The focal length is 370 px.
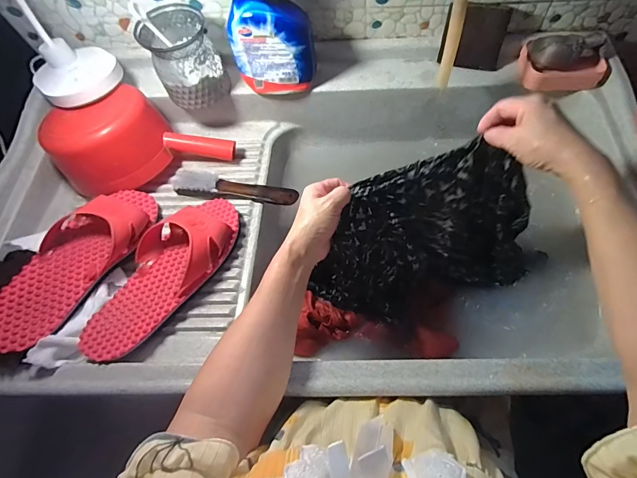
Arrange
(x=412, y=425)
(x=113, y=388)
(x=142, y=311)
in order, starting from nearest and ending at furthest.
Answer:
(x=412, y=425) < (x=113, y=388) < (x=142, y=311)

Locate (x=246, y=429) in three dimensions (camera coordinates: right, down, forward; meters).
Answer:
(-0.067, 0.182, 0.376)

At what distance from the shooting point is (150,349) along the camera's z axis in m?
0.506

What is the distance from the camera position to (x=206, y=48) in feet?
1.901

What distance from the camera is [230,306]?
527mm

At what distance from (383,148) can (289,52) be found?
0.899 feet

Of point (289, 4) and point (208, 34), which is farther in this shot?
point (208, 34)

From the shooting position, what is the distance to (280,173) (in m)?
0.720

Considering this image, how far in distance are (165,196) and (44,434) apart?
962mm

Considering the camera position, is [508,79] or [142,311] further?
[508,79]

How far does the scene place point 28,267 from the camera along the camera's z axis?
1.704ft

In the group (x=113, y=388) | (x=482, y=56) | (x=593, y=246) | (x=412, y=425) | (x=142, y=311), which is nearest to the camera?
(x=593, y=246)

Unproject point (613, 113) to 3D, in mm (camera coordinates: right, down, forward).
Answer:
(470, -199, 542)

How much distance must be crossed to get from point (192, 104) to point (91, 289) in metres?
0.323

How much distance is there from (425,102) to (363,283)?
1.133ft

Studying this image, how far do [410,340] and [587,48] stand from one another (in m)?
0.537

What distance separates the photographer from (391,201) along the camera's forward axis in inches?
19.57

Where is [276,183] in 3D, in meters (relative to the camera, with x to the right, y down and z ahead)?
(-0.077, -0.108, 0.716)

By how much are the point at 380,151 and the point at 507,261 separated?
330 mm

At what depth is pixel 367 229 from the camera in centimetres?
50.9

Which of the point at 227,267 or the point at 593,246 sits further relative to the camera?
the point at 227,267

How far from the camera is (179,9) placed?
587 millimetres

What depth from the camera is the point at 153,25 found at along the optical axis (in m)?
0.579
